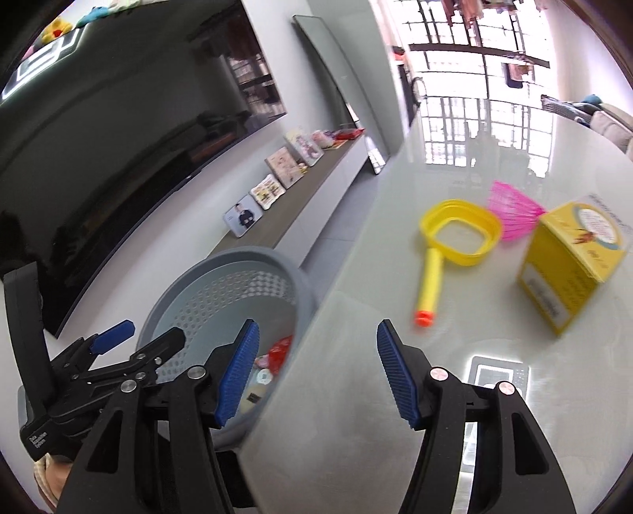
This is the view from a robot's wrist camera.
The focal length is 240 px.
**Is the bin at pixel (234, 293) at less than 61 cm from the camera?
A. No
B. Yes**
B

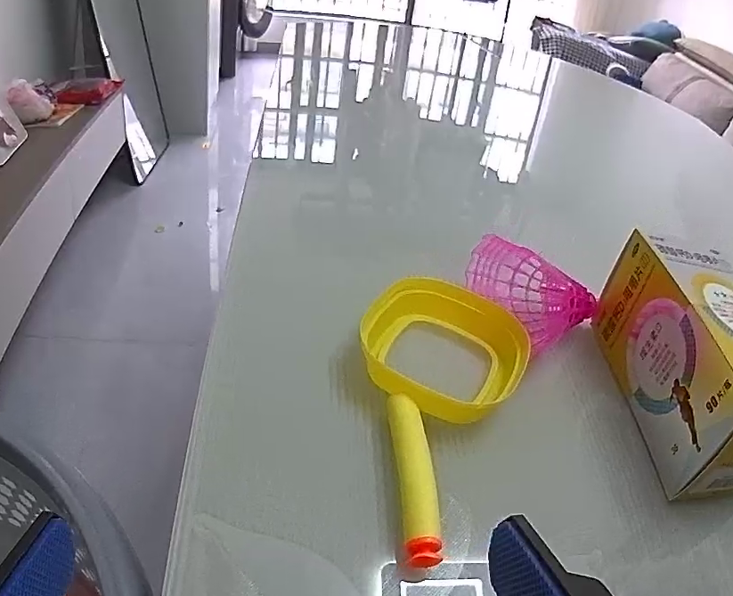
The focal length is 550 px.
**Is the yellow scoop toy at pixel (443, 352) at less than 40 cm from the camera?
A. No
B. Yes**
B

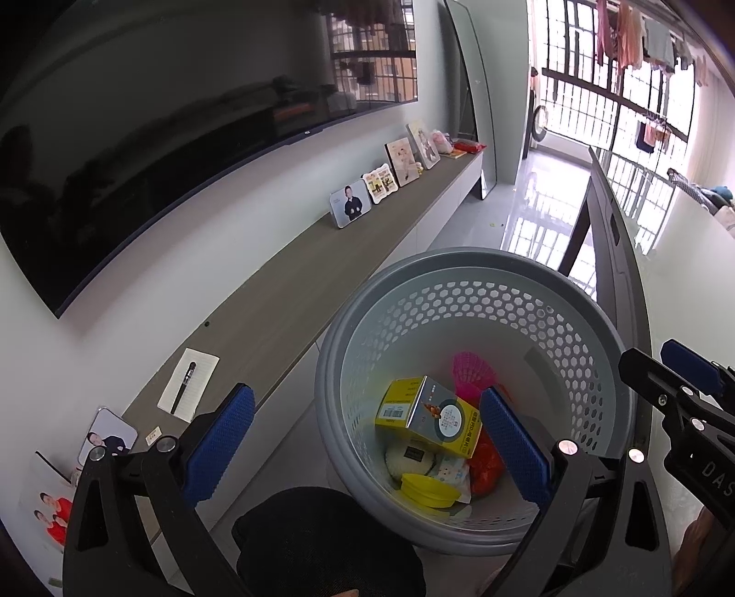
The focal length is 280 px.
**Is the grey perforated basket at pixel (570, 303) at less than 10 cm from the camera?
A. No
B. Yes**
A

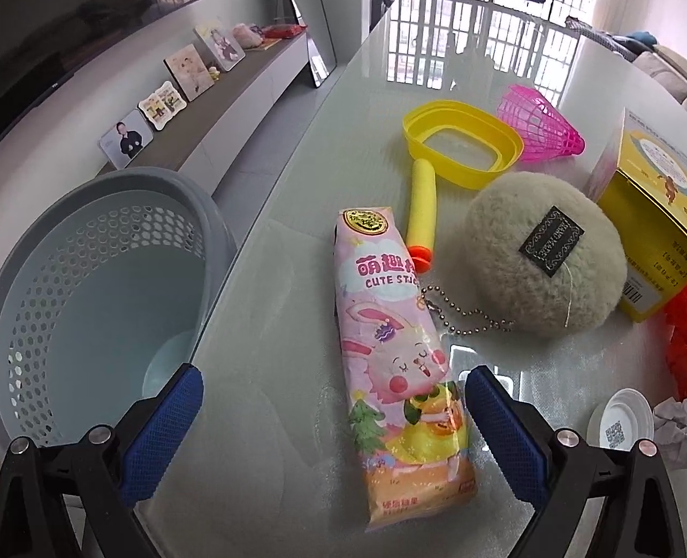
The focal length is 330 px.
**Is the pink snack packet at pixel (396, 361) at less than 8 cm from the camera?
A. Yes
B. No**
B

